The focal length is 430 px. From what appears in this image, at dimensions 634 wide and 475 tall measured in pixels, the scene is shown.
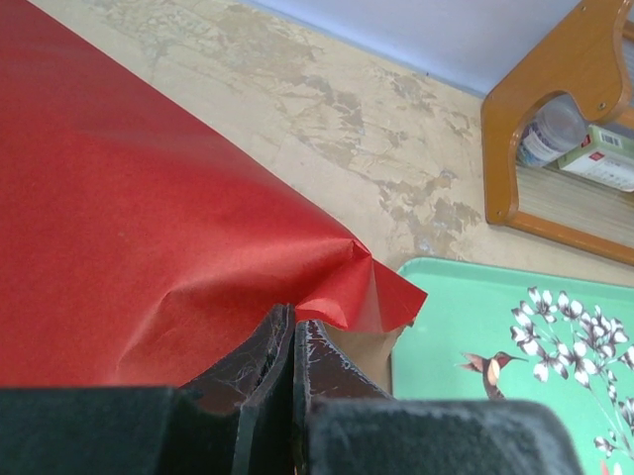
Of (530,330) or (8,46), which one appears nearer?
(8,46)

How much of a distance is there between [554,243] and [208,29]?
0.463 meters

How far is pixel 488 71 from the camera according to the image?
553 millimetres

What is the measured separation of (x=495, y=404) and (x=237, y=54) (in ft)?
1.589

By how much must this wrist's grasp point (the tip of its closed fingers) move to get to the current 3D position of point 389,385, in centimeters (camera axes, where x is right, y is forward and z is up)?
(7.1, 22.1, -10.3)

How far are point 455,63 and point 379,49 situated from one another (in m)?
0.099

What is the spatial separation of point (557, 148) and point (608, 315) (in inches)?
7.84

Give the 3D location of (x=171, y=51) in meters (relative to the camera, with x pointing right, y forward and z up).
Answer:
(-0.147, 0.432, 0.188)

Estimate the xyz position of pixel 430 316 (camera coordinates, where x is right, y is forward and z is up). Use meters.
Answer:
(0.108, 0.407, -0.075)

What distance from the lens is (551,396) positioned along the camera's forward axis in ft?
1.362

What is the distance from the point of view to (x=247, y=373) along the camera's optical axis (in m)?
0.085

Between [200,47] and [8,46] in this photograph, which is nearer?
[8,46]

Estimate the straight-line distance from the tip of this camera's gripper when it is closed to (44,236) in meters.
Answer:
0.167

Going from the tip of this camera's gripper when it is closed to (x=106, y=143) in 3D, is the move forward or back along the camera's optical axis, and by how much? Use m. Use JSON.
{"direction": "forward", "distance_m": 0.094}

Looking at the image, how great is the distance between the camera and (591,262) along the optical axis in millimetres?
512

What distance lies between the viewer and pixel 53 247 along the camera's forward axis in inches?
9.05

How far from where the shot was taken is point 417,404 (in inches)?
1.28

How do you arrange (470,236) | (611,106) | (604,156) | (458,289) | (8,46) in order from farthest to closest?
(604,156), (470,236), (458,289), (611,106), (8,46)

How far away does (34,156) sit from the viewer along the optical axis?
24.3 centimetres

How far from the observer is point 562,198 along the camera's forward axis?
0.519 meters

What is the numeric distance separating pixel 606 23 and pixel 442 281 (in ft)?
0.915

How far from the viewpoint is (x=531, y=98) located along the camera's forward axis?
46.2 cm

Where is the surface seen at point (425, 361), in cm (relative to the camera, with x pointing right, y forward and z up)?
(9.9, 38.7, -11.3)

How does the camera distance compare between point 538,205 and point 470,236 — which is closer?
point 470,236

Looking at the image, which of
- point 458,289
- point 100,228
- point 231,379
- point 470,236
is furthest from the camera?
point 470,236

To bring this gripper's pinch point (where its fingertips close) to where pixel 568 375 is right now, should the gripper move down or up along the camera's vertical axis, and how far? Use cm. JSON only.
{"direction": "down", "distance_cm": 11.6}

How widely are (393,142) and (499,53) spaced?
0.619ft
